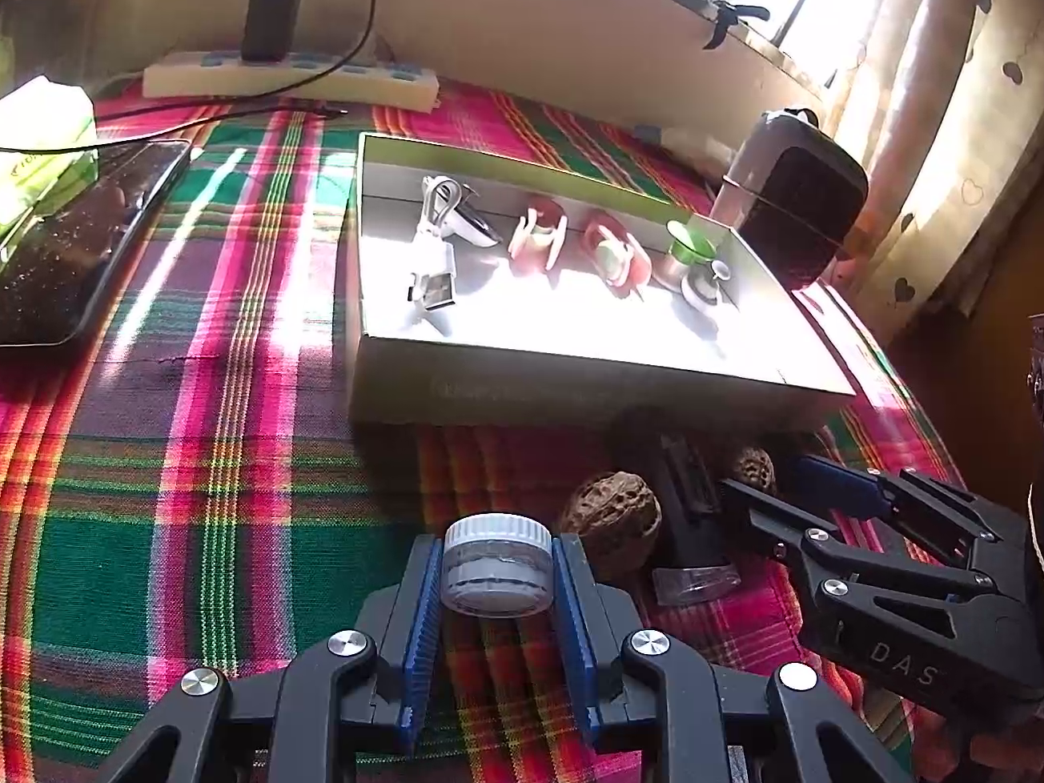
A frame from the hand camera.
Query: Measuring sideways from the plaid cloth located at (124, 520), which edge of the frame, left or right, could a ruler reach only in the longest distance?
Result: right
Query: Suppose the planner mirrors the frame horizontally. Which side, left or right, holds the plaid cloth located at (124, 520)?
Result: right
